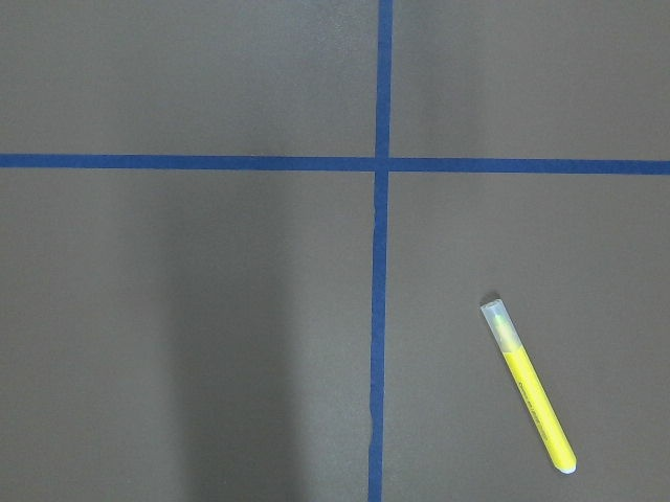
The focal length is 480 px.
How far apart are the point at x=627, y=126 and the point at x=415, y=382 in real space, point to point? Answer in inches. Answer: 9.4
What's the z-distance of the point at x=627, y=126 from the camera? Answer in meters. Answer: 0.344
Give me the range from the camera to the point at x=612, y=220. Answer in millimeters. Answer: 348
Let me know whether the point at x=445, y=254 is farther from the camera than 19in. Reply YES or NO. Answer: NO.
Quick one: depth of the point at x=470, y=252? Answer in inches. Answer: 13.8
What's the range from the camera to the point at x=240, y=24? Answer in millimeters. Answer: 347
